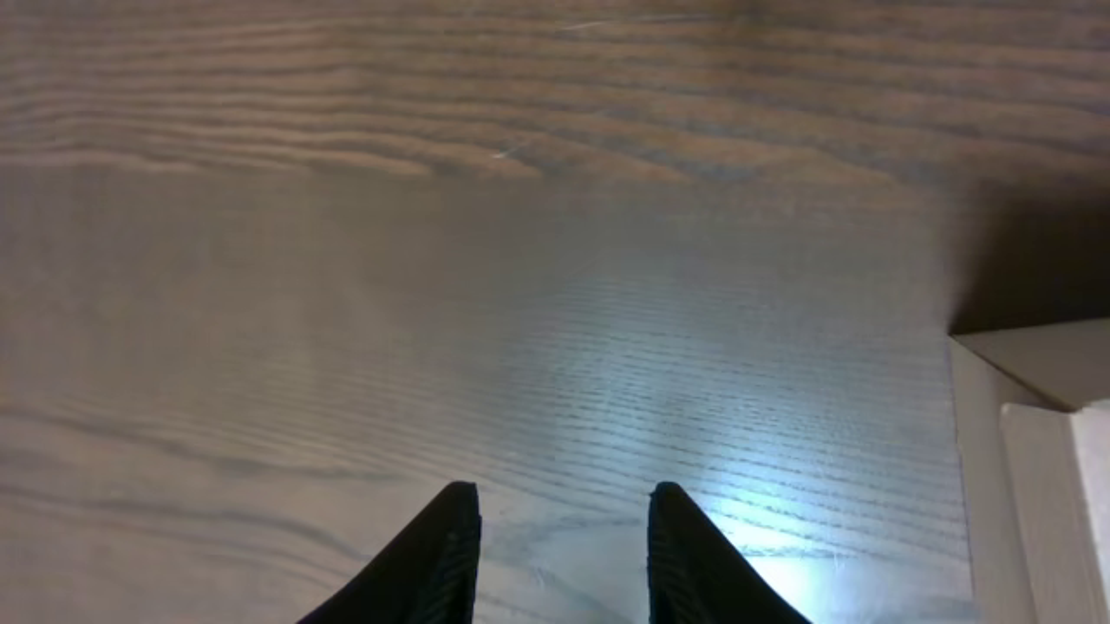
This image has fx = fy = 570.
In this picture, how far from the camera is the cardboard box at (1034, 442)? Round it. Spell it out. Seventeen centimetres.
